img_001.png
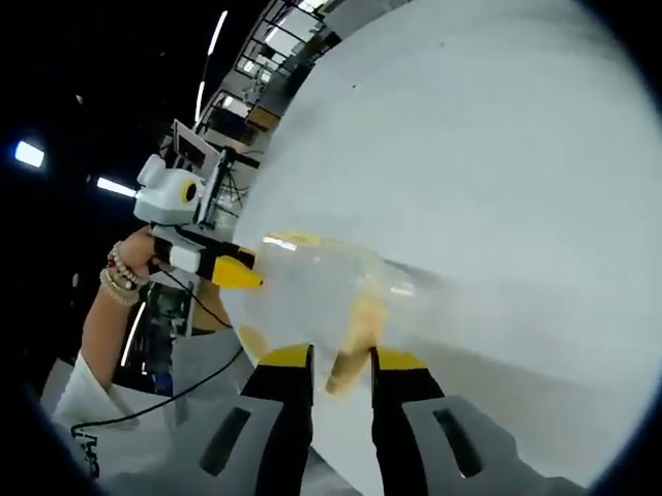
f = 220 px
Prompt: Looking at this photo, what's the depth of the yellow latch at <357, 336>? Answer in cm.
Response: Approx. 11.4 cm

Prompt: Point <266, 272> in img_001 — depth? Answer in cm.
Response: Approx. 20.3 cm

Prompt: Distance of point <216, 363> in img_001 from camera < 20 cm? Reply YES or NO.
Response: NO

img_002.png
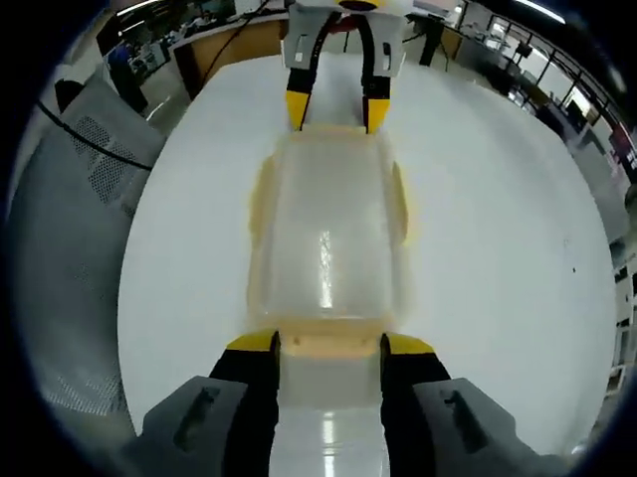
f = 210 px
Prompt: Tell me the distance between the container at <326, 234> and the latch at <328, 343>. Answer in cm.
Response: Approx. 6.9 cm

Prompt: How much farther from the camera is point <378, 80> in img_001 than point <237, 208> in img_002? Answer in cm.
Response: 14.3 cm

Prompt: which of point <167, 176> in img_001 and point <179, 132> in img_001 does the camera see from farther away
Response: Point <179, 132> in img_001

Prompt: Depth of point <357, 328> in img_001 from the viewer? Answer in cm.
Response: Approx. 11.5 cm

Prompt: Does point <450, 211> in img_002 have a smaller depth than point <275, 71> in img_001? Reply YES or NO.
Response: YES

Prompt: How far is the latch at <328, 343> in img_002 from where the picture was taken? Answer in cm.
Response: Approx. 11.0 cm

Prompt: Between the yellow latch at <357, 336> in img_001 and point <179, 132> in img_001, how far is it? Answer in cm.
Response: Approx. 93.5 cm

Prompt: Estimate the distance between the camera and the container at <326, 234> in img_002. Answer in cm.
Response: Approx. 13.8 cm

